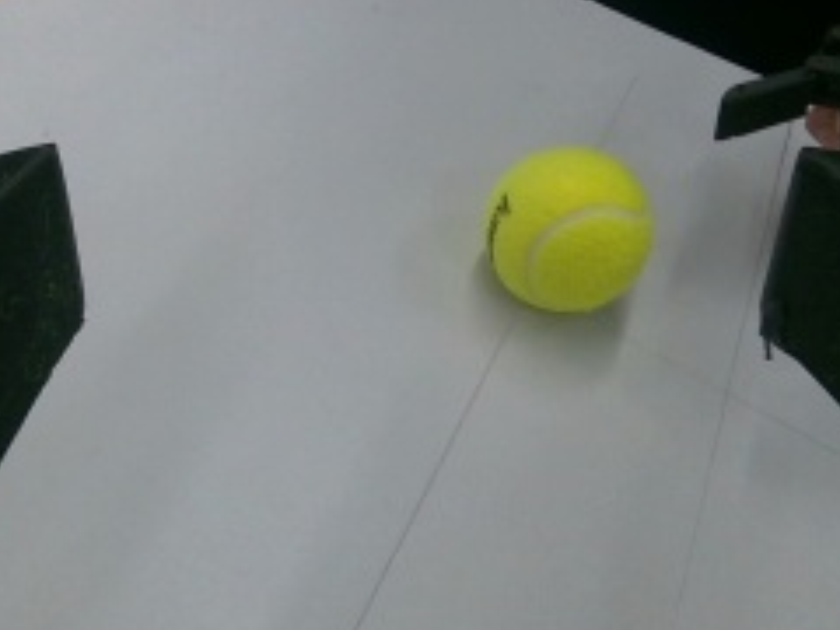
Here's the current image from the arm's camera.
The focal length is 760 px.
- Set the gripper width for the tennis ball at pixel (568, 201): how wide is it? Reply in plain English.
- About 61 mm, judging by the image.
